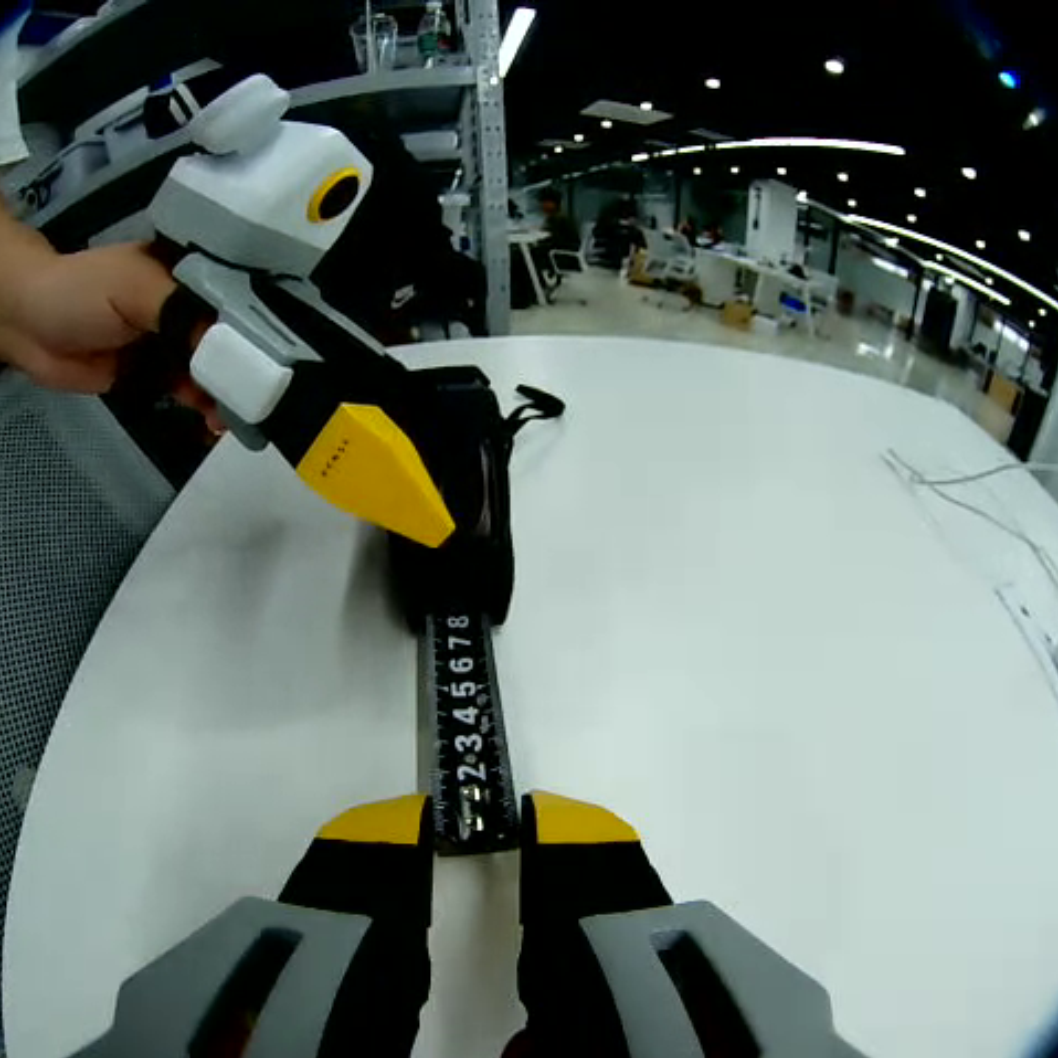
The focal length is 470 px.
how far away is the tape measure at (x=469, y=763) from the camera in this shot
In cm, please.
12.0 cm.
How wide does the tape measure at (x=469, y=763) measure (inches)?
0.9 in.
